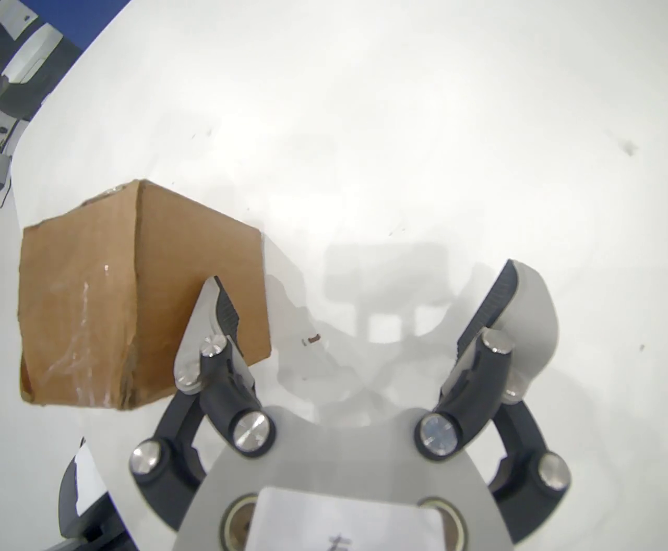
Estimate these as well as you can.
### How far would I have to move to get from the carton located at (141,291) to pixel (200,297) in a straight line?
About 2.1 centimeters, straight-line.

### From where this photo was taken, how far away is the carton located at (141,291)?
It's roughly 8.0 centimeters from the lens.

### For this image, determine the depth of pixel (365,132).
Pixel (365,132) sits about 15.3 centimeters away.

### hey which is further back, pixel (518,357) or pixel (371,51)
It would be pixel (371,51).

### How far does pixel (279,335) lie from the point of view of this shot?
Close to 14.4 centimeters.

### Check whether the distance from the camera to pixel (474,218) is below 8 centimeters.
No.

### What's the camera's distance to pixel (188,225)?
I'd say 10.1 centimeters.

### Estimate the camera's range to pixel (200,297).
Around 9.7 centimeters.

